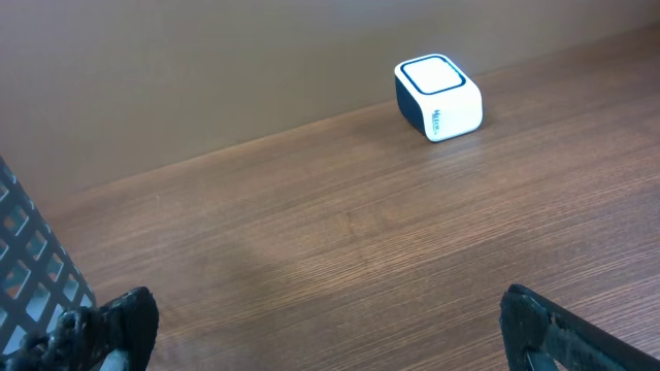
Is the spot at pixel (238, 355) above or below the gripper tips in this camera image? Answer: below
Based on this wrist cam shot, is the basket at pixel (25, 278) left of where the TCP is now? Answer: yes
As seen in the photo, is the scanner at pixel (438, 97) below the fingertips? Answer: no
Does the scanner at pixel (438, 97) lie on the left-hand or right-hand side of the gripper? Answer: right
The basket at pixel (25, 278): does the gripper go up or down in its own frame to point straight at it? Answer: down
